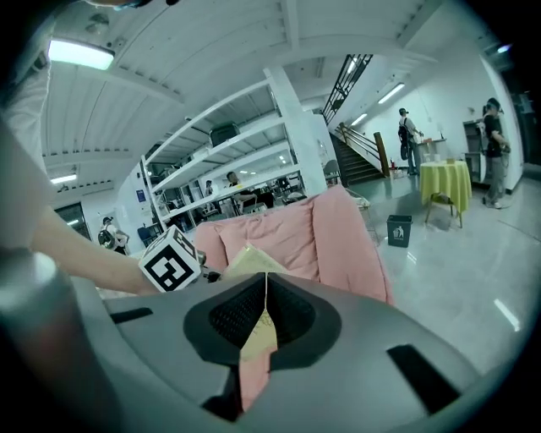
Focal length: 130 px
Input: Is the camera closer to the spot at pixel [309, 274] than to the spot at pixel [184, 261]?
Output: no
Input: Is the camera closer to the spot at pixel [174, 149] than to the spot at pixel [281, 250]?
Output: no
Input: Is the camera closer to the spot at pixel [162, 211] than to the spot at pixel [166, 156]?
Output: no
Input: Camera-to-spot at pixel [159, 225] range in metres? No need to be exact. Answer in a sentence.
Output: The z-distance from the camera to the spot at pixel [159, 225] is 3.9m.
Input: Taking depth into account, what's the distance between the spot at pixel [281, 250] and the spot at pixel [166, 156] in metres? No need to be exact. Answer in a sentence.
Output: A straight line from the spot at pixel [281, 250] to the spot at pixel [166, 156] would be 2.1m long.
